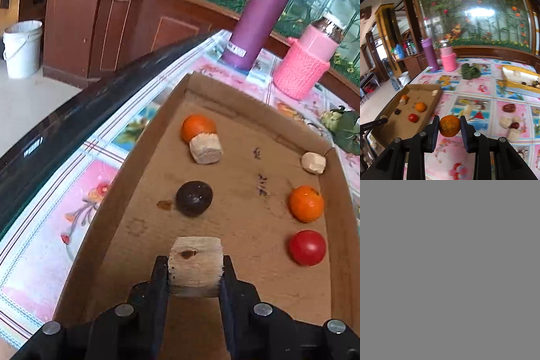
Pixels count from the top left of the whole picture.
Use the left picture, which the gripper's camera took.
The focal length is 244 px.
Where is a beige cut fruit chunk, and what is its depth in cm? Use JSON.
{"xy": [194, 265], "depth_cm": 10.9}
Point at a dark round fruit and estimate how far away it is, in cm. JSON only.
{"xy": [194, 199], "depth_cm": 17.0}
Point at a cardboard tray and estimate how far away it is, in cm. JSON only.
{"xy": [343, 249], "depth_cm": 19.9}
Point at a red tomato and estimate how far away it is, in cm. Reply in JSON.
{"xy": [307, 248], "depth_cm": 17.4}
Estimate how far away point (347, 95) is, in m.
1.052
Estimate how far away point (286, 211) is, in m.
0.220
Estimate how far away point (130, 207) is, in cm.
17.0
